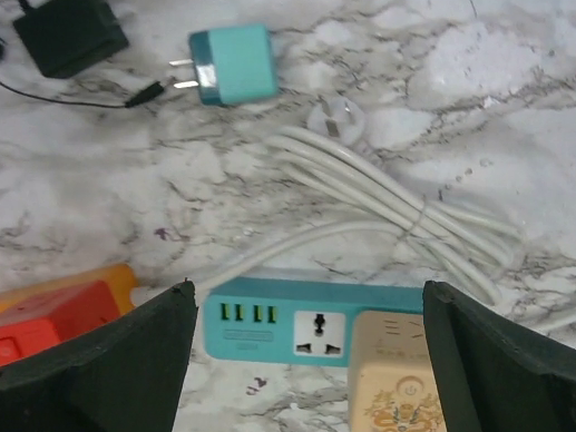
Left or right: which way does the red cube socket travel to reach the plug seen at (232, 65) in this shot? -> right
Which direction in the image, down or up, should the red cube socket be moved toward the plug? -> up
